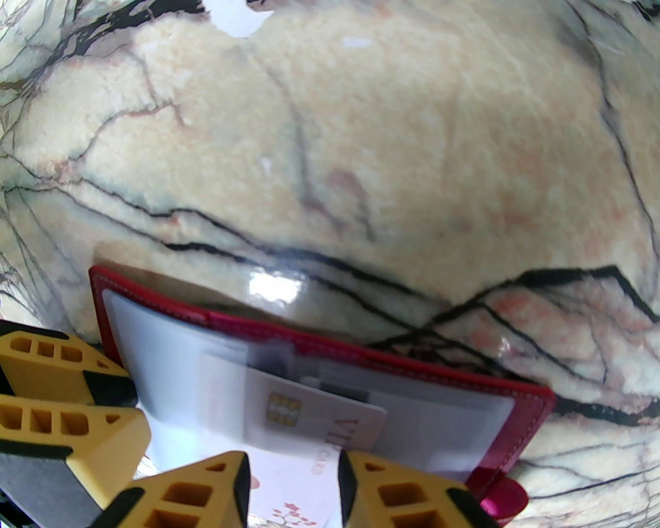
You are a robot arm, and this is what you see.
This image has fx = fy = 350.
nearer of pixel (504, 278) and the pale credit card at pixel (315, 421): Pixel (504, 278)
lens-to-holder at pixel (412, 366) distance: 7.8cm
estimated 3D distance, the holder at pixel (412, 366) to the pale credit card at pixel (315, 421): 3.1cm
